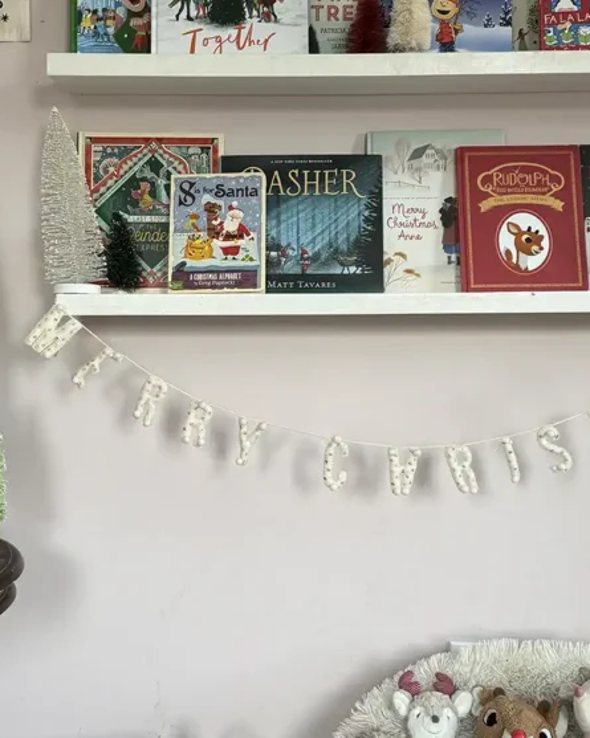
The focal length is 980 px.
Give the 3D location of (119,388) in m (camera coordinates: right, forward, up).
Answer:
(-0.31, 1.75, -0.03)

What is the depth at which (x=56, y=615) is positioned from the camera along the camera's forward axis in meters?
1.78

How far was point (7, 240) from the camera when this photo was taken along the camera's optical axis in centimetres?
172

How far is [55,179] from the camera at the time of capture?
5.20ft

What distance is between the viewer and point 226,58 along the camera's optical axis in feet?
5.01

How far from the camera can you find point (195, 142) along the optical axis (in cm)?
169

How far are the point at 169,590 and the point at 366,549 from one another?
1.19 feet

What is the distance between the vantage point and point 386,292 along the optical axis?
1675 millimetres

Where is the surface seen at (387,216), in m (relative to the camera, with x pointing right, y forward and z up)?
(0.16, 1.68, 0.26)

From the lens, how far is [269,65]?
1.53 m

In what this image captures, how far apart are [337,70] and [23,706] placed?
48.9 inches

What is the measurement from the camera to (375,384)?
68.9 inches

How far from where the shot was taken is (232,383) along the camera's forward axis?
1.74 m

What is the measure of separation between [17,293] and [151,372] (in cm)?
28

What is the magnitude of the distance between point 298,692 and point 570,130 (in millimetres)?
1114

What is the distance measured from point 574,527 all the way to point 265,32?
3.37ft

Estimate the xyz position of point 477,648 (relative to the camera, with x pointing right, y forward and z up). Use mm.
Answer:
(310, 1699, -473)

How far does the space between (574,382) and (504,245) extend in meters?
0.30
